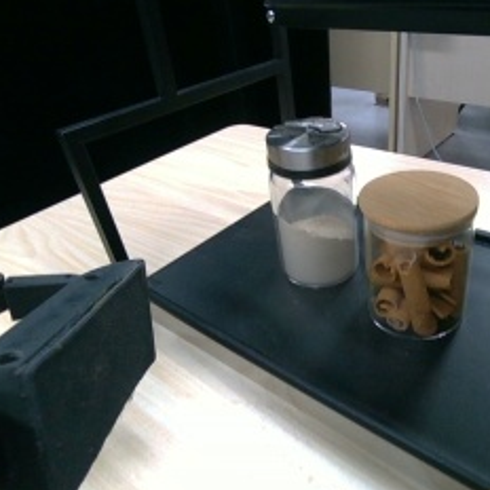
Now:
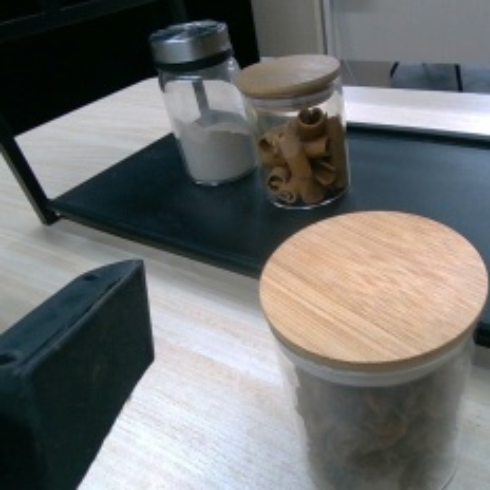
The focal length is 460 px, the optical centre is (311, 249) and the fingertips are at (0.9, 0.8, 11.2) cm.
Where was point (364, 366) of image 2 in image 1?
out of view
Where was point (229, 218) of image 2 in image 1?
[329, 337]
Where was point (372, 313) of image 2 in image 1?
out of view
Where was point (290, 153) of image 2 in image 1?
[410, 284]
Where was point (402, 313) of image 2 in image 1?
out of view
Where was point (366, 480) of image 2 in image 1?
out of view
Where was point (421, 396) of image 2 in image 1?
out of view
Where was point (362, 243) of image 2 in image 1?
out of view
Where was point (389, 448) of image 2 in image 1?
out of view
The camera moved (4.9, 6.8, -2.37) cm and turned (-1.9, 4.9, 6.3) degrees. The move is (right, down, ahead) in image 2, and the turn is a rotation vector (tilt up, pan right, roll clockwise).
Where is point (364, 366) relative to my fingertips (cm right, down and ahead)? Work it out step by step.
In image 1: out of view, so can't triangulate
Estimated depth: about 11.6 cm
Right of the camera = (x - centre x) * depth / focal length = (364 - 311) * 11.6 / 460 = 1.3 cm
Down from the camera = (y - centre y) * depth / focal length = (366 - 249) * 11.6 / 460 = 3.0 cm
From the fingertips = (right, down, depth) - fingertips = (1.3, 3.0, 11.6) - (0.9, 0.8, 11.2) = (0.4, 2.2, 0.4) cm
Between the fingers? no
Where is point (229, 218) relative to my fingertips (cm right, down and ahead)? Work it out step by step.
In image 1: (329, 337)
Lens distortion: small
With the camera's turn undone = (329, 337) rotated by (1.9, -4.9, -6.3) degrees = (298, 321)
Parallax in y = 321 - 218 = 103 px
Pixels from centre = 321 - 249 = 72 px
Depth = (focal length * move down - pixels from centre * move ahead) / parallax = (460 * 6.8 - 72 * (-2.37)) / 103 = (3128 - (-170.64)) / 103 = 3298.64 / 103 = 32.0 cm
Right of the camera = (x - centre x) * depth / focal length = (229 - 311) * 32.0 / 460 = -5.7 cm
Down from the camera = (y - centre y) * depth / focal length = (218 - 249) * 32.0 / 460 = -2.2 cm
From the fingertips = (right, down, depth) - fingertips = (-5.7, -2.2, 32.0) - (0.9, 0.8, 11.2) = (-6.6, -3.0, 20.8) cm
Between the fingers? no
